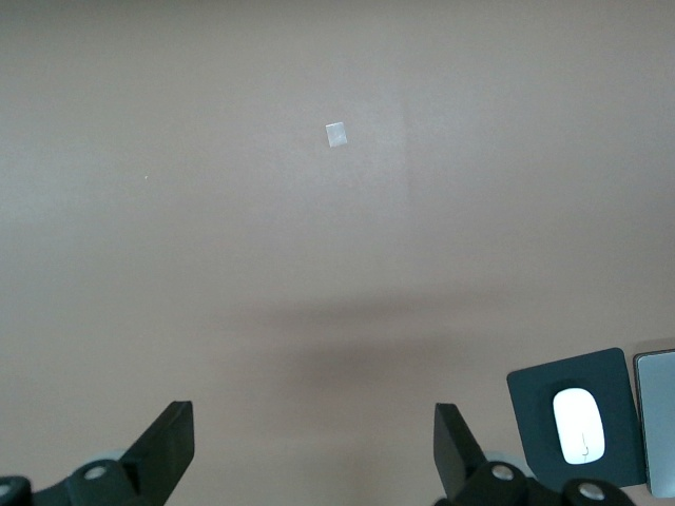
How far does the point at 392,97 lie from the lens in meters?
0.544

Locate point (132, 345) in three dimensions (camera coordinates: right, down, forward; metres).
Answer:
(-0.315, 0.132, 0.613)

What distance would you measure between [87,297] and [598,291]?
735mm

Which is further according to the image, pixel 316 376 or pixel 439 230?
pixel 316 376

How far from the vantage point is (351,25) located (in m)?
0.537

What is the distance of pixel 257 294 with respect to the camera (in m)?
0.589

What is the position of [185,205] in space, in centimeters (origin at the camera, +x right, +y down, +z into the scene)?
(-22.3, -7.5, 58.3)

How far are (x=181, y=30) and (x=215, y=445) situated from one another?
60.3 centimetres

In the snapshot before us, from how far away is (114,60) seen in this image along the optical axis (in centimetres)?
56.7

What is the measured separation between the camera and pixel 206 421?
0.618m

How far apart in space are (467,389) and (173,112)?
571mm

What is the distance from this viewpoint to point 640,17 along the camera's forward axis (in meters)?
0.509

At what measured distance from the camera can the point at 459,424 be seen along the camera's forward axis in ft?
0.431

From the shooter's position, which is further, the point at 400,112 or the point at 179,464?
the point at 400,112

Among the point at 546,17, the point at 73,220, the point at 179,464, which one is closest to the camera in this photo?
the point at 179,464

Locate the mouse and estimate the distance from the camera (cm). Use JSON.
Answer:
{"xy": [579, 425], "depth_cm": 56.0}

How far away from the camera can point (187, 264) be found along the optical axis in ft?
1.943

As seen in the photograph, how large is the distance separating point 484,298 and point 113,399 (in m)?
0.577
